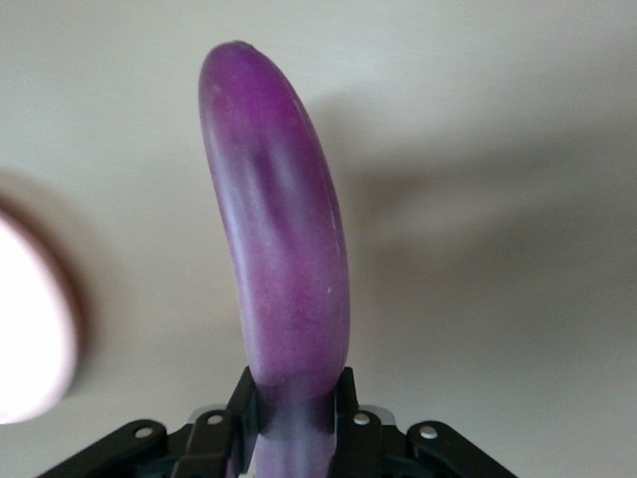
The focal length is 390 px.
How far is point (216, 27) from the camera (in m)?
0.217
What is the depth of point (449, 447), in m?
0.102
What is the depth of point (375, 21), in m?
0.205
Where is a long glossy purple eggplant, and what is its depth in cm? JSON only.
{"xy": [269, 166], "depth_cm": 10.8}
